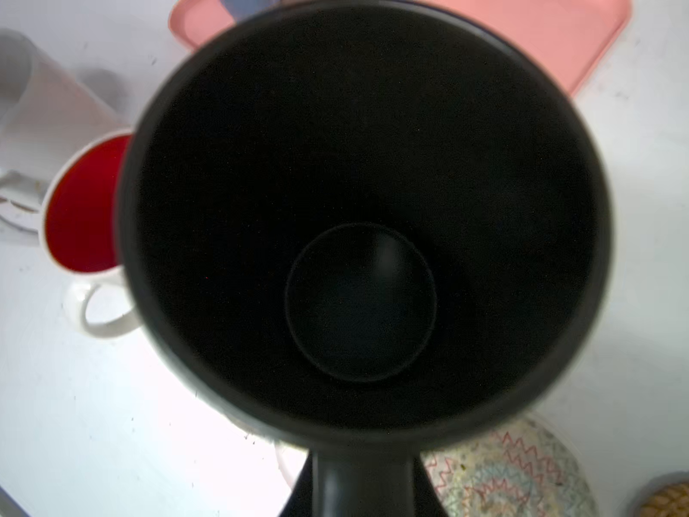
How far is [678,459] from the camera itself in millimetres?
157

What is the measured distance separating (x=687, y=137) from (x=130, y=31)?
544 mm

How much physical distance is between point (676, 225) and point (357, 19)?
26.5 centimetres

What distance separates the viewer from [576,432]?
0.557ft

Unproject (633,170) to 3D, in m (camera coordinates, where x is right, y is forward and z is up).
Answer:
(0.219, 0.204, 0.063)

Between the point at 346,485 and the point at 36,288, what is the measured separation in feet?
1.106

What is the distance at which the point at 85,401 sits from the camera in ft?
0.762

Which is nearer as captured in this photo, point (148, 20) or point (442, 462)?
point (442, 462)

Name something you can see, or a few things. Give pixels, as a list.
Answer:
- cream rope coaster (501, 469)

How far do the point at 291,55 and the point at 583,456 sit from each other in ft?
0.792

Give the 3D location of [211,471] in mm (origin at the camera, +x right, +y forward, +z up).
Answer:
(-88, 203, -134)

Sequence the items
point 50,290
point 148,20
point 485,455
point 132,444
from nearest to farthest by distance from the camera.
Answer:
point 485,455 < point 132,444 < point 50,290 < point 148,20

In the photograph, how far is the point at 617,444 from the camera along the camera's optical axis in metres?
0.165

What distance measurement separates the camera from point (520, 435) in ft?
0.563

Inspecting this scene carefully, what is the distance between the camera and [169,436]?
0.214 m

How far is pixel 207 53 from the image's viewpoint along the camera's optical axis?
5.9 cm

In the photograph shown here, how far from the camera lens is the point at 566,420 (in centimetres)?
17.2

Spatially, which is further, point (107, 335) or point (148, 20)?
point (148, 20)
